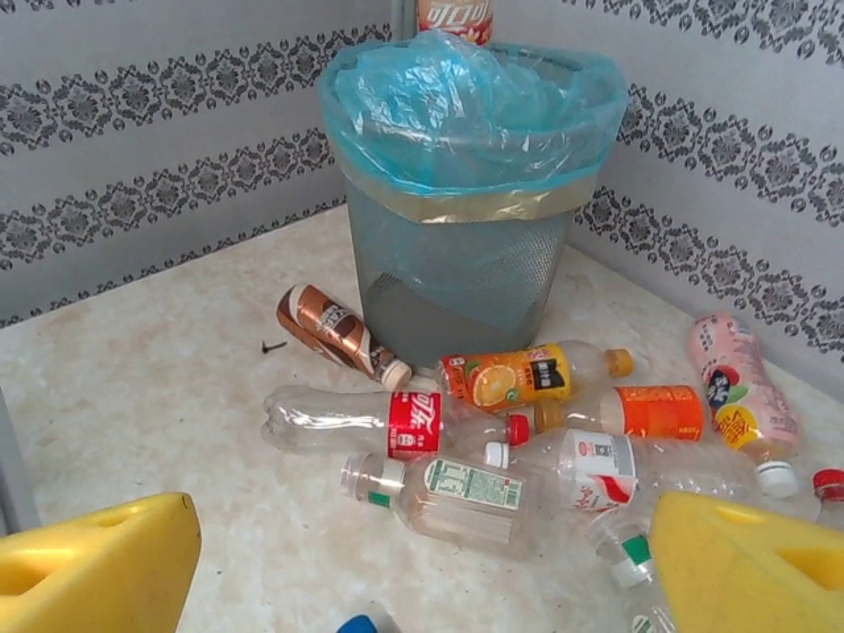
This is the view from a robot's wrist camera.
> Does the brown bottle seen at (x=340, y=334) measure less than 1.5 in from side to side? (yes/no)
no
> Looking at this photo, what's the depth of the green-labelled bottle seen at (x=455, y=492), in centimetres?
40.7 cm
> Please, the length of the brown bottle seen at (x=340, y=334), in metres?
0.166 m
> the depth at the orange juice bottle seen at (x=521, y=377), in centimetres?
50.6 cm
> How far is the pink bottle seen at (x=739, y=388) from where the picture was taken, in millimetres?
496 mm
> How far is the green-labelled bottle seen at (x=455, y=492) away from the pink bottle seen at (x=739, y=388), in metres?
0.301 m
